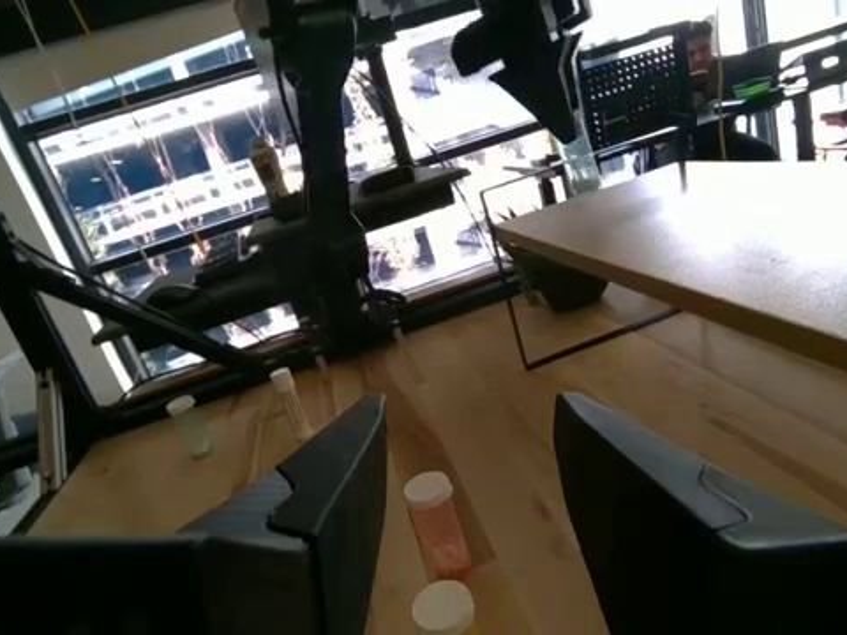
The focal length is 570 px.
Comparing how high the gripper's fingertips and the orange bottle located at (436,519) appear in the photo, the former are higher.
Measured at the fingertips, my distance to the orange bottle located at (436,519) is 234 millimeters.
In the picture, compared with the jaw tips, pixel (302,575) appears lower.
